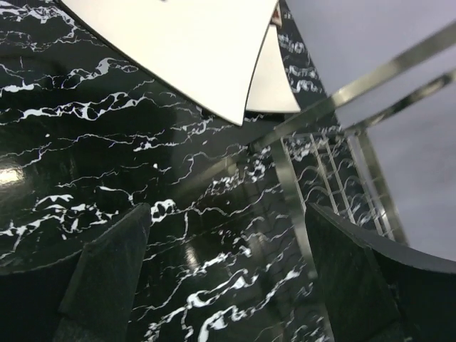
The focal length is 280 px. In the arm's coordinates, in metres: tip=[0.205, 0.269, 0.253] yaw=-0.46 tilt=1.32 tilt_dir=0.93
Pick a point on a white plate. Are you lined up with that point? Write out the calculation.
White plate: pixel (271, 95)
Going straight down, the gripper lands at: (114, 254)
Offset right in the picture ≈ 0.238 m
Offset up in the picture ≈ 0.309 m
Picture right, in the arm's axes = (cos(yaw), sin(yaw)) = (cos(-0.46), sin(-0.46)) = (0.896, -0.444)
Picture up, in the arm's axes = (-sin(yaw), cos(yaw)) = (0.444, 0.896)
Move = offset right · picture right + offset up · picture up = 0.238 · (0.896, -0.444) + 0.309 · (0.444, 0.896) = (0.350, 0.171) m
Target = tip + move = (0.205, 0.269) + (0.350, 0.171) = (0.555, 0.440) m
Distance to move = √(0.350² + 0.171²) = 0.390 m
Lined up (within 0.02 m)? 0.390 ≥ 0.02, so no
